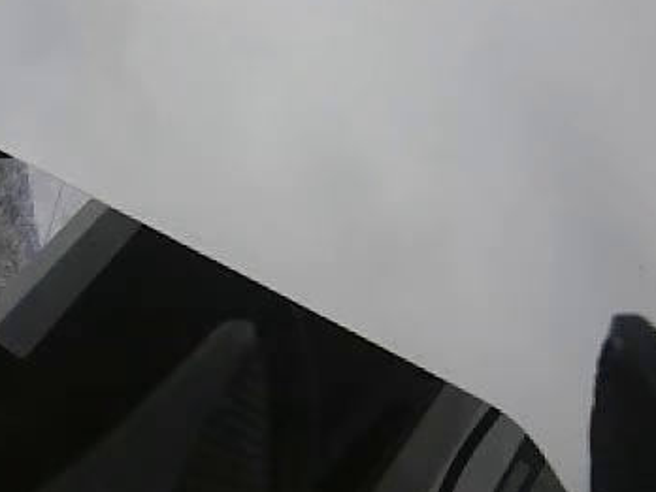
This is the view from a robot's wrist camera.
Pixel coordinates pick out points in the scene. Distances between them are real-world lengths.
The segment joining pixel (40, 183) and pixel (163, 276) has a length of 67.1cm.
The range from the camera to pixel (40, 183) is 130.4cm.
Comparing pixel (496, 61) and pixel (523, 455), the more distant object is pixel (523, 455).
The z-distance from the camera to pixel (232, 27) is 32.7cm.
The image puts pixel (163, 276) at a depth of 69.8cm.
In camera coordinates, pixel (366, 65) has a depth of 31.5cm.
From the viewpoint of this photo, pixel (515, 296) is 32.1cm away.
